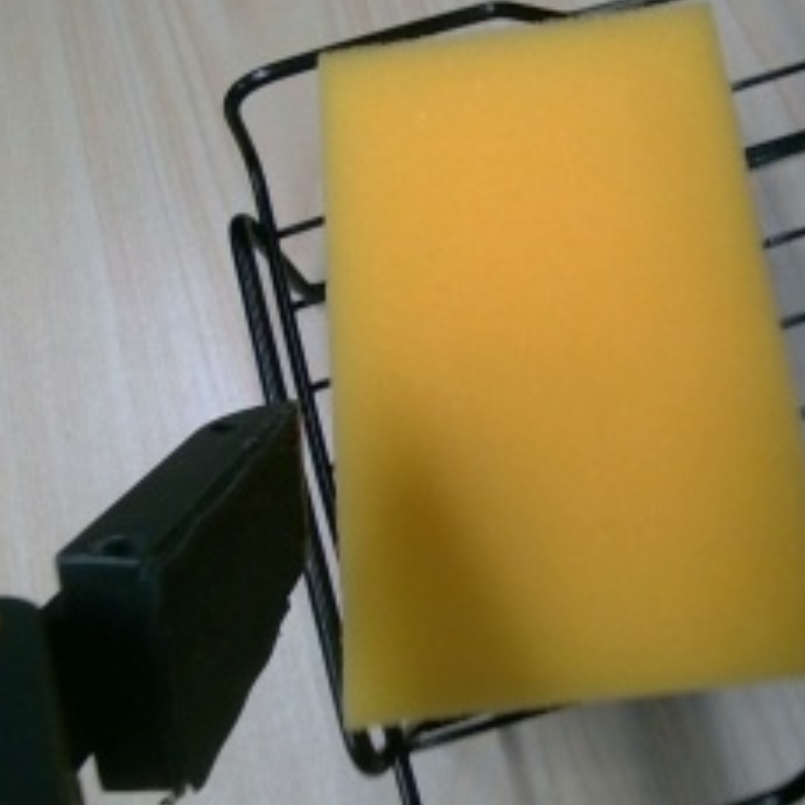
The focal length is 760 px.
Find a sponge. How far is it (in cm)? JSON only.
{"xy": [565, 337], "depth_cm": 11.6}
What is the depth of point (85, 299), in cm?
20.1
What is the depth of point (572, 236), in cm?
12.0
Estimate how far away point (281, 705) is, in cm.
17.1
